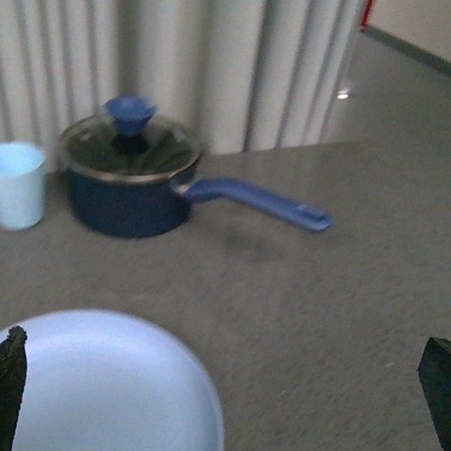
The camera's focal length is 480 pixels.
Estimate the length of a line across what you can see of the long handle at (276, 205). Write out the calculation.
Actual size: about 16.2 cm
Opposite edges: (186, 183), (330, 219)
Size in pixels = sqrt((330 - 186)^2 + (219 - 183)^2) = 148 px
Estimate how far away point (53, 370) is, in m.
0.406
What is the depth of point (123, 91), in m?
0.655
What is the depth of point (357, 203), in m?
0.662
